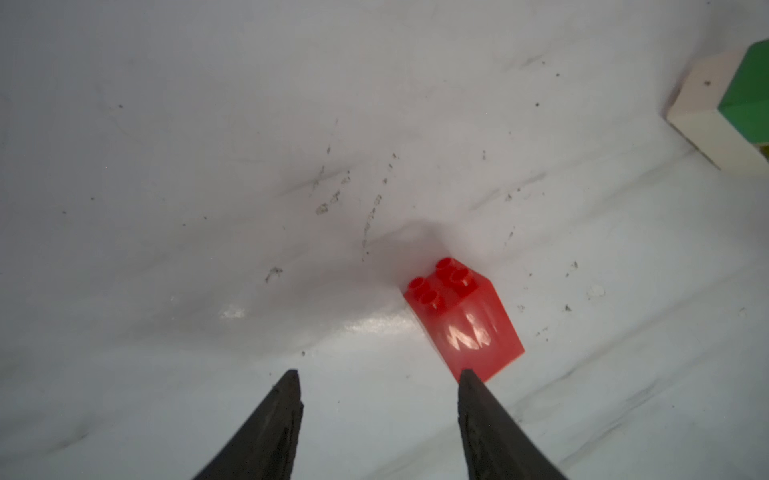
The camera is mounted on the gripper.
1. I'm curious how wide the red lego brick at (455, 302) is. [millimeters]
32 mm
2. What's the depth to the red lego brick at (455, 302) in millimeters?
106 mm
